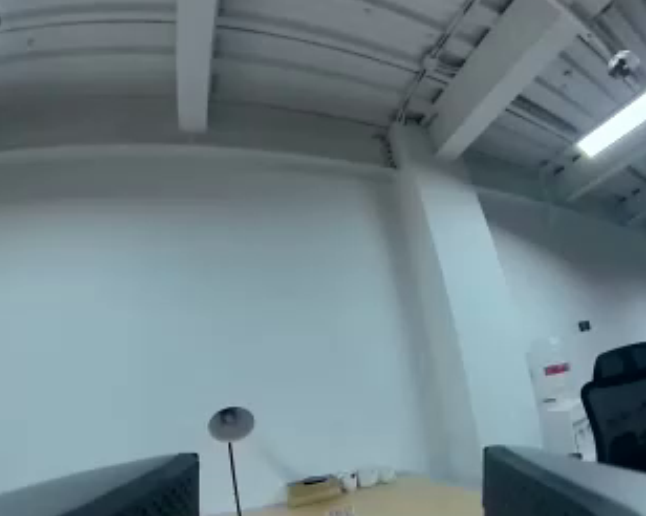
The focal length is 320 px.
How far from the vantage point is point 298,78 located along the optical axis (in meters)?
1.817

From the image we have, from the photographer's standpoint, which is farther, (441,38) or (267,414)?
(441,38)

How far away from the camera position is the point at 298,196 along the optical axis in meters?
1.895

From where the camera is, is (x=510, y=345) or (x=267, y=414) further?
(x=510, y=345)

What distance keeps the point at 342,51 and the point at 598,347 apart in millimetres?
3173

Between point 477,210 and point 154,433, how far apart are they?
88.11 inches

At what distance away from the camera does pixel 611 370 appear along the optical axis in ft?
3.578

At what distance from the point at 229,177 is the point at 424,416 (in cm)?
175.0

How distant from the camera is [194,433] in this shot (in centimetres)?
121.4

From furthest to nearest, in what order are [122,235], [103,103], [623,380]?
[103,103] → [122,235] → [623,380]

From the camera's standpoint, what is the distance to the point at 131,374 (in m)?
1.240

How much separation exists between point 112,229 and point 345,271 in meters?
1.264

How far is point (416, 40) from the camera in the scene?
1635mm

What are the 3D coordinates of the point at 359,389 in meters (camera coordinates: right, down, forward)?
(0.185, 0.666, 1.515)

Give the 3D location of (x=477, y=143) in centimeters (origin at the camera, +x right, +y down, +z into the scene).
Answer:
(126.6, -97.5, 242.9)

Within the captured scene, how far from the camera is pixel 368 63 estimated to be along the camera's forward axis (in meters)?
1.764

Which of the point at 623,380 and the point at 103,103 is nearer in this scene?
the point at 623,380

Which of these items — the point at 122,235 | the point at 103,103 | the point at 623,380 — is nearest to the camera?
the point at 623,380

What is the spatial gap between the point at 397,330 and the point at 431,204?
79.8 cm

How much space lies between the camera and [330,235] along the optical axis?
6.054 ft

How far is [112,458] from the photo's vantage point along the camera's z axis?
1.063 metres

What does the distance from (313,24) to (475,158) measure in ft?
5.545

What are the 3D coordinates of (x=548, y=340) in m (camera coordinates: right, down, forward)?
(1.491, 0.523, 1.768)
